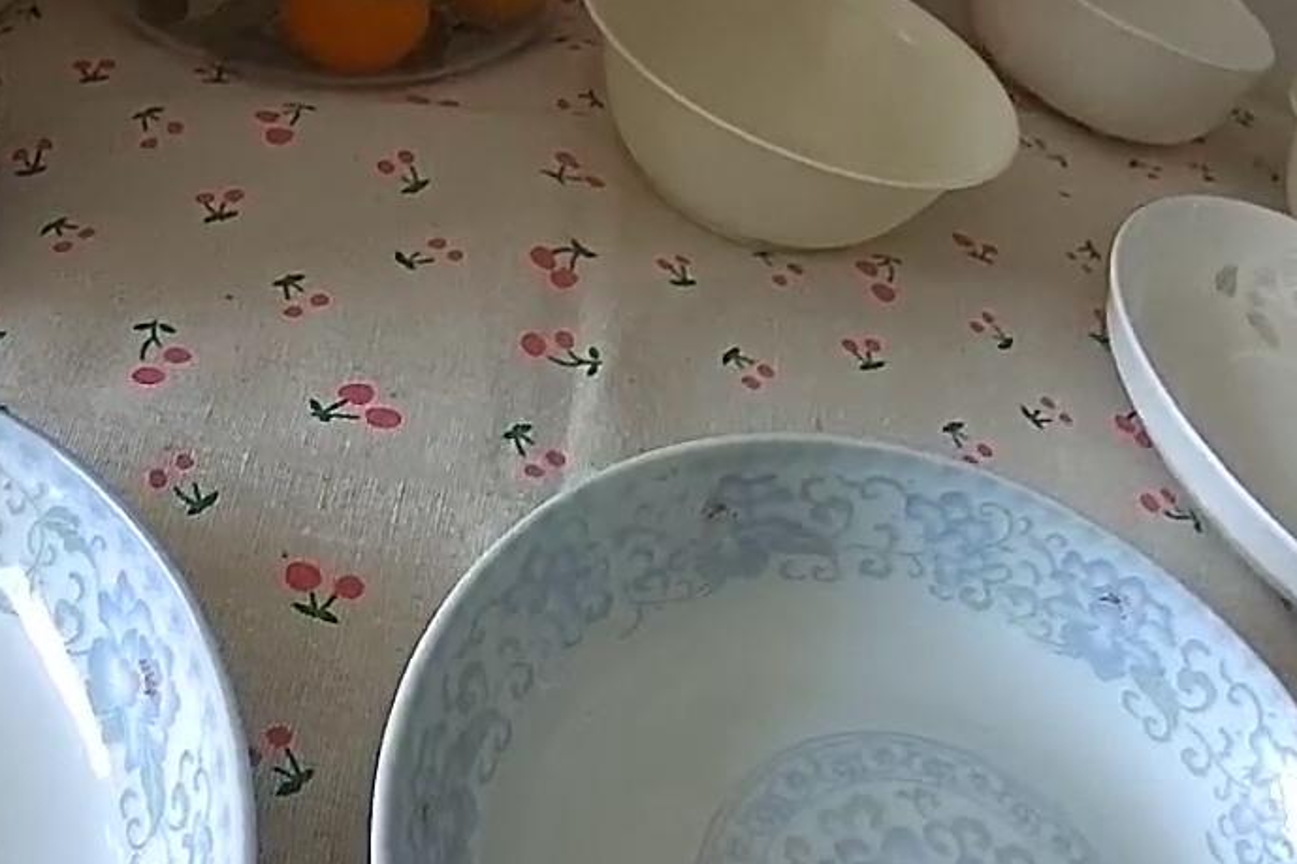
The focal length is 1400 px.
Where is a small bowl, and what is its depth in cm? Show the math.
Location: (784, 98)
Opposite edges: (590, 13), (974, 183)
Size in the image = √((974 − 590)² + (183 − 13)²) = 420 px
Real size ≈ 10.2 cm
Distance from the camera = focal length × real size / size in the image = 1400 × 10.2 / 420 = 34.0 cm
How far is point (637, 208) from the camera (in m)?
0.329
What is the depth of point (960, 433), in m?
0.310
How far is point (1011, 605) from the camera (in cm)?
25.6
